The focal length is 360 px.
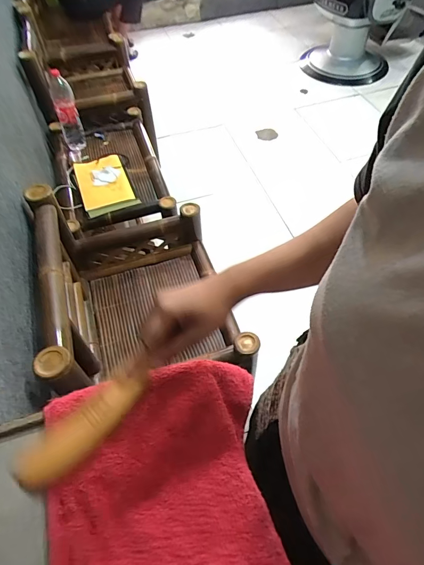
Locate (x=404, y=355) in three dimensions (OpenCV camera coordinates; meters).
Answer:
(0.100, 0.038, 0.190)

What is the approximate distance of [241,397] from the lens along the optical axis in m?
0.477

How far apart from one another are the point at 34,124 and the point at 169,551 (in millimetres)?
1531

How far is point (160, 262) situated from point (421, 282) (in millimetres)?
1114

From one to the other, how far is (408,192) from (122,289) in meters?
1.096

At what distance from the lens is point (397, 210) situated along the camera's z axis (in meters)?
0.205

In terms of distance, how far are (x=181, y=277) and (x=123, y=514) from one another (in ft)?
3.003

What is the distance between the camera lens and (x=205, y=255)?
1271 mm

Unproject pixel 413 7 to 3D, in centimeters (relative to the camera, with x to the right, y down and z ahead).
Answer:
(113.8, -155.3, 206.0)

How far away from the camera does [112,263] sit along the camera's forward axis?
1251mm

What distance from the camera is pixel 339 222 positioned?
0.410 meters

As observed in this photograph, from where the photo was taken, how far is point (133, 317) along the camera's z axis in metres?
1.170

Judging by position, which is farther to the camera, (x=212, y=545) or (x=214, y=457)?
(x=214, y=457)

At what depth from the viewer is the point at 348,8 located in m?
1.960

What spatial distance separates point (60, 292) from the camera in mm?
836

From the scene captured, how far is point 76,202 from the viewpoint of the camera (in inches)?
52.99

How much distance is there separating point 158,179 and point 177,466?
1159mm

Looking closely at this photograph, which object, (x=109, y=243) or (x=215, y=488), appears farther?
(x=109, y=243)

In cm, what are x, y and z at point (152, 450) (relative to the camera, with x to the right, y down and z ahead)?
(-6.6, 18.6, 40.5)

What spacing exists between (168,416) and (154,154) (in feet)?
4.266

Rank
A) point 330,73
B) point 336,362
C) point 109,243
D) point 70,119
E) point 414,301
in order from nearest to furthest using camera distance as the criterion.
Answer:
point 414,301 < point 336,362 < point 109,243 < point 70,119 < point 330,73

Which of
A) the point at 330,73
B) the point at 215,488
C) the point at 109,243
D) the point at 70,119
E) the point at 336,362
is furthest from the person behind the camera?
the point at 330,73

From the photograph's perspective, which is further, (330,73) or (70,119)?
(330,73)
